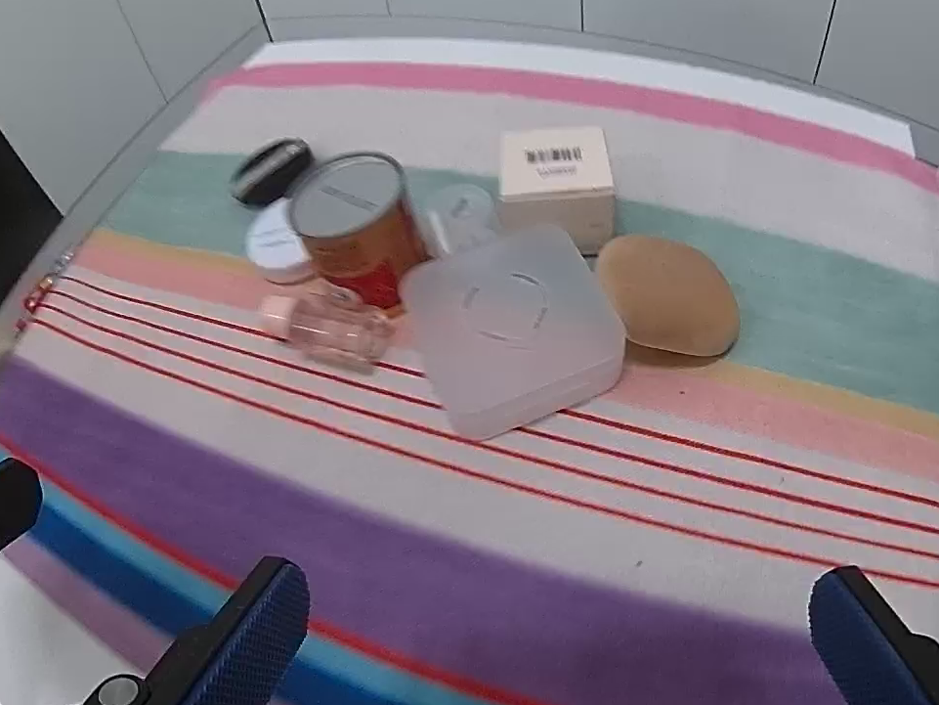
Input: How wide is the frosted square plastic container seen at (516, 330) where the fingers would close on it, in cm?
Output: 8.0 cm wide.
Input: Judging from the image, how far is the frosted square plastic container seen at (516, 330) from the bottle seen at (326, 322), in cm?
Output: 9.4 cm
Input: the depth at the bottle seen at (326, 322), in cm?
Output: Roughly 26.6 cm from the viewpoint.
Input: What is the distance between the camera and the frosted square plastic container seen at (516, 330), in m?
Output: That's 0.244 m.
